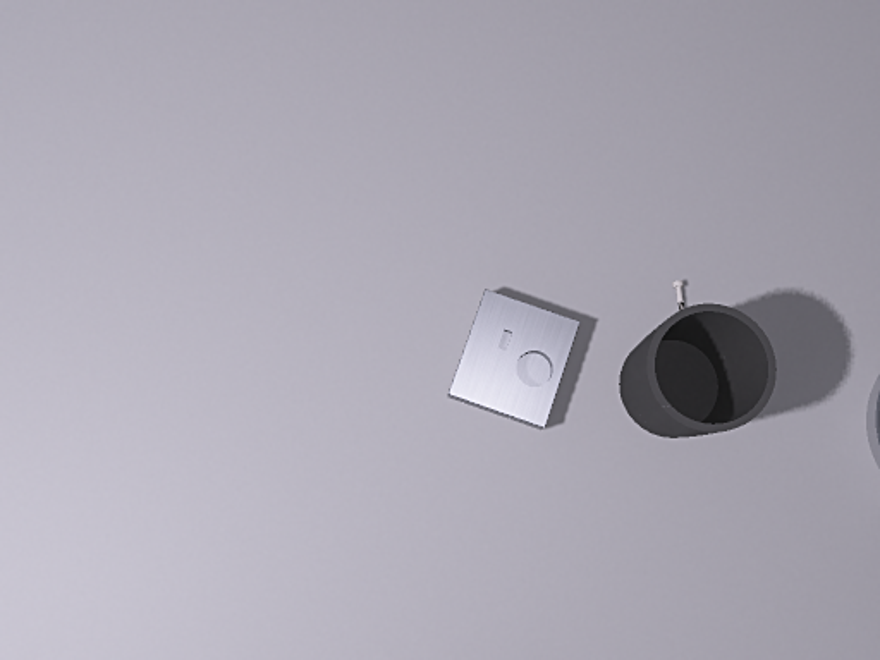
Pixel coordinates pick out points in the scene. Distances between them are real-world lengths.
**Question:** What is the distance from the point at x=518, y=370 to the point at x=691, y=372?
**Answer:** roughly 11.6 cm

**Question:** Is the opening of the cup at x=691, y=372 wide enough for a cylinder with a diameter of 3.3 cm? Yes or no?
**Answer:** yes

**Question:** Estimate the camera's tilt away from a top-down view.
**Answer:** roughly 9 degrees

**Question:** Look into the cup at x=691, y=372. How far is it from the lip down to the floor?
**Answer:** roughly 9.9 cm

